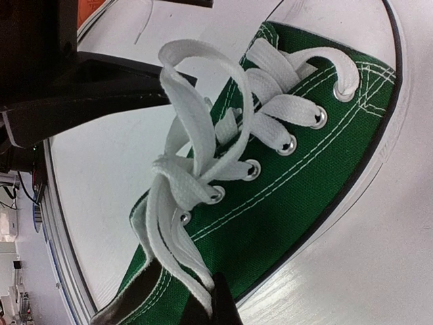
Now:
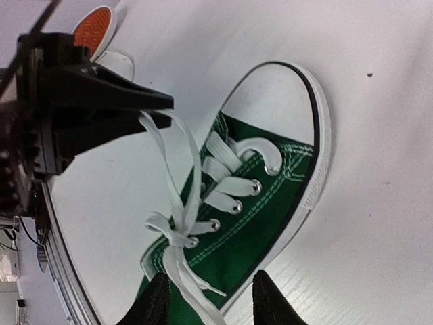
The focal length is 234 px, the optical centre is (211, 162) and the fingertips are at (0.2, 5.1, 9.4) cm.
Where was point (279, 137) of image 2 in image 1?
[352, 50]
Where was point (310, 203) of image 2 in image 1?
[386, 152]
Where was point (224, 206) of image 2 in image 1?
[270, 139]
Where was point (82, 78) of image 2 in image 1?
out of view
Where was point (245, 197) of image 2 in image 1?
[302, 129]
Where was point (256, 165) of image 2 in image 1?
[320, 84]
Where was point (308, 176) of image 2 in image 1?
[389, 110]
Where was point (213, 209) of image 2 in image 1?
[254, 142]
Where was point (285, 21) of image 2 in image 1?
out of view
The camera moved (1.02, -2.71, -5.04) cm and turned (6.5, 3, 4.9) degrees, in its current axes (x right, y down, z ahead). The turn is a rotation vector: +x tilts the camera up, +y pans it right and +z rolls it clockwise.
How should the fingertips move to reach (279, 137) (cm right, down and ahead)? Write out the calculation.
Same point in image 1: (352, 50)
Lens distortion: too large to triangulate
Depth by eye ≈ 13.6 cm
Right of the camera ≈ 4.1 cm
Down from the camera ≈ -1.5 cm
From the fingertips = (right, down, depth) - fingertips = (4.1, -1.5, 13.6) - (0.2, 5.1, 9.4) = (3.9, -6.6, 4.2) cm
Between the fingers? no
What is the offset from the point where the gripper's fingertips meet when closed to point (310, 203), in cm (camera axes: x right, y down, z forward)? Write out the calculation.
Same point in image 1: (386, 152)
Lens distortion: too large to triangulate
Depth by eye ≈ 14.0 cm
Right of the camera ≈ 6.4 cm
Down from the camera ≈ 2.6 cm
From the fingertips = (right, down, depth) - fingertips = (6.4, 2.6, 14.0) - (0.2, 5.1, 9.4) = (6.2, -2.5, 4.6) cm
Between the fingers? no
